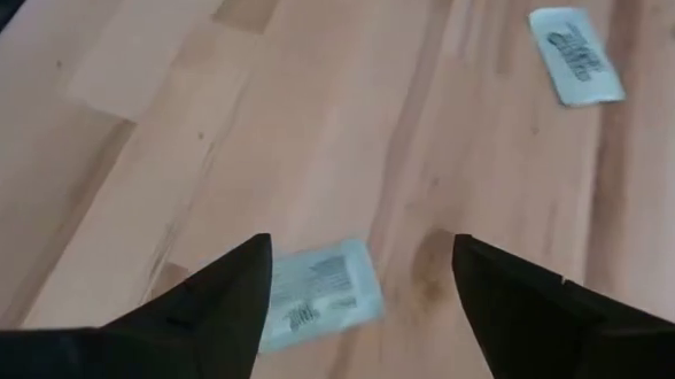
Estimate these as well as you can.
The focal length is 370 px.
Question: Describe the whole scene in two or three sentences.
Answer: Two small, pale packets with dark printing lie on a light brown wooden surface. One is near the top right, and the other is at the lower middle, partly hidden behind the left gripper finger. Two black gripper fingers reach in from the bottom of the slightly blurry photo, with a gap between them.

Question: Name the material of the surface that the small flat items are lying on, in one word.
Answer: Wood

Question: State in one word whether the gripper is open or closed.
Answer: Open

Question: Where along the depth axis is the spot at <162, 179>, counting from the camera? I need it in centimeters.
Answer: 16.8 cm

